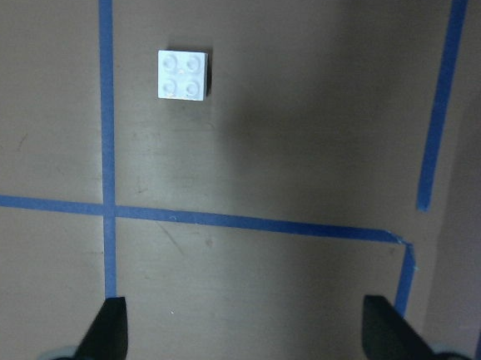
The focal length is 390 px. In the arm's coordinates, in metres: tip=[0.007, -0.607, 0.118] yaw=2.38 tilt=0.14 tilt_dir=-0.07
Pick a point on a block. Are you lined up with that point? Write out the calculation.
Block: pixel (183, 76)
Spot straight below the gripper: (254, 197)
Error right in the picture ≈ -0.047 m
Error up in the picture ≈ 0.093 m
Picture right, in the arm's axes = (cos(yaw), sin(yaw)) = (cos(2.38), sin(2.38)) = (-0.724, 0.690)
Picture up, in the arm's axes = (-sin(yaw), cos(yaw)) = (-0.690, -0.724)
Move = error right × picture right + error up × picture up = -0.047 × (-0.724, 0.690) + 0.093 × (-0.690, -0.724) = (-0.030, -0.100) m
New position = tip + move = (0.007, -0.607) + (-0.030, -0.100) = (-0.023, -0.707) m
Length of the move = √((-0.030)² + (-0.100)²) = 0.104 m
Lined up (within 0.02 m)? 0.104 ≥ 0.02, so no
